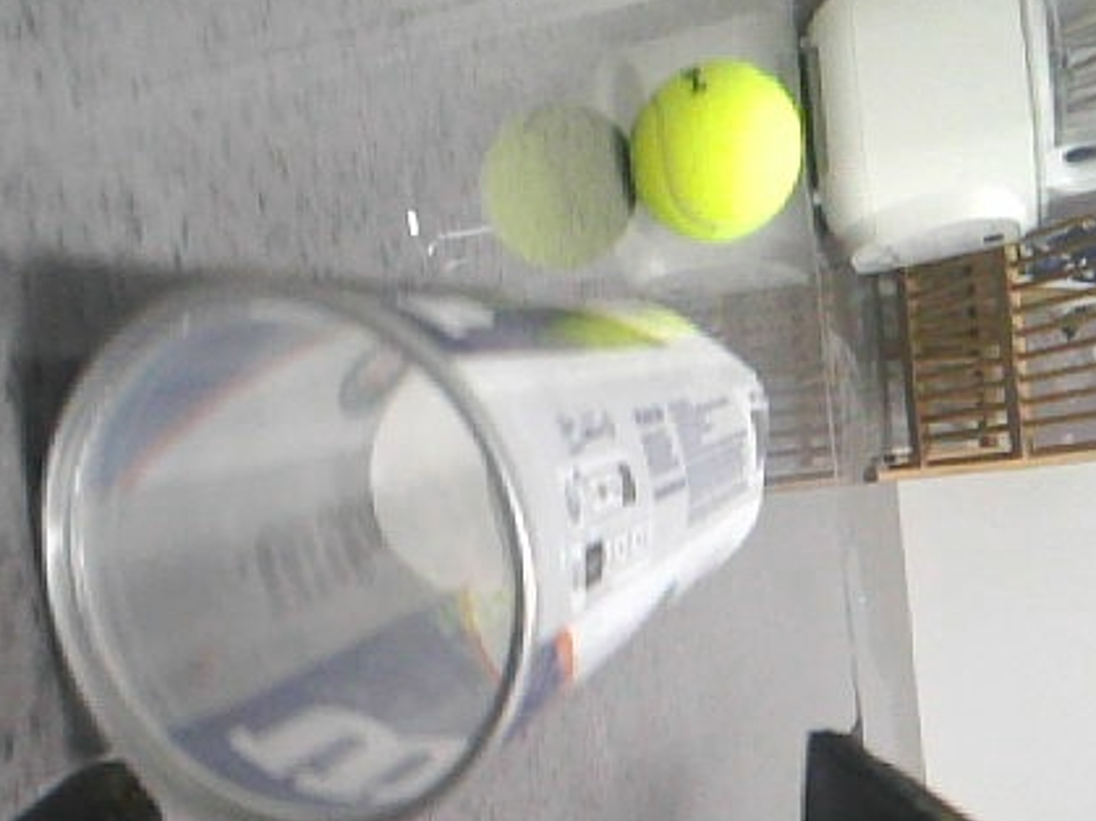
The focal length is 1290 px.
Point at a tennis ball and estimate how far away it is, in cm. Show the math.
Location: (718, 139)
Edges: (716, 61), (716, 241)
Size in the image = 241 - 61 = 180 px
True size ≈ 6.2 cm
Distance = focal length × true size / size in the image = 1290 × 6.2 / 180 = 44.4 cm
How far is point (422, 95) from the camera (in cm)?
29.7
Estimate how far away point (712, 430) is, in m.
0.261
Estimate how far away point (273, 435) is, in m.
0.218
